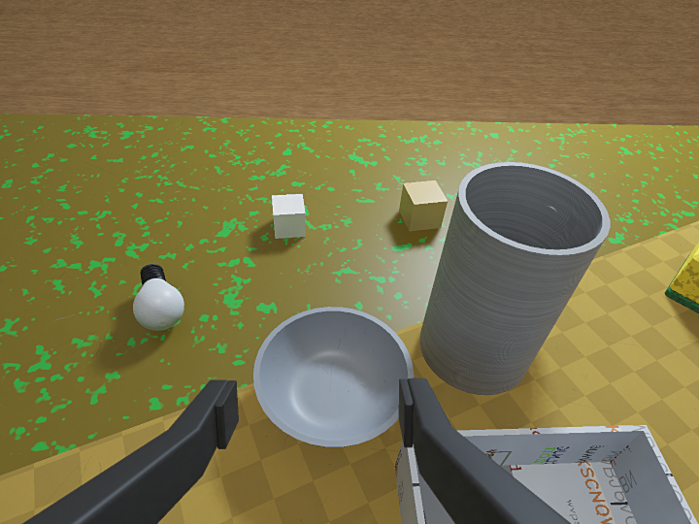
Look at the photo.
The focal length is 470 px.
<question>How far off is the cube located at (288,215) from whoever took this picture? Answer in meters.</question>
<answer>It's 0.334 meters away.</answer>
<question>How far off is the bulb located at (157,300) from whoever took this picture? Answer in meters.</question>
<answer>It's 0.267 meters away.</answer>
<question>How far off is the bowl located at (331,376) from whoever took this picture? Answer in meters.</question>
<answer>It's 0.261 meters away.</answer>
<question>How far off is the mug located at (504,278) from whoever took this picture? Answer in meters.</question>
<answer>It's 0.199 meters away.</answer>
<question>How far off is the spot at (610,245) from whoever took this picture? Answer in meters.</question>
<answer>It's 0.362 meters away.</answer>
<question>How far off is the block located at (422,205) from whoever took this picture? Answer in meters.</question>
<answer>It's 0.344 meters away.</answer>
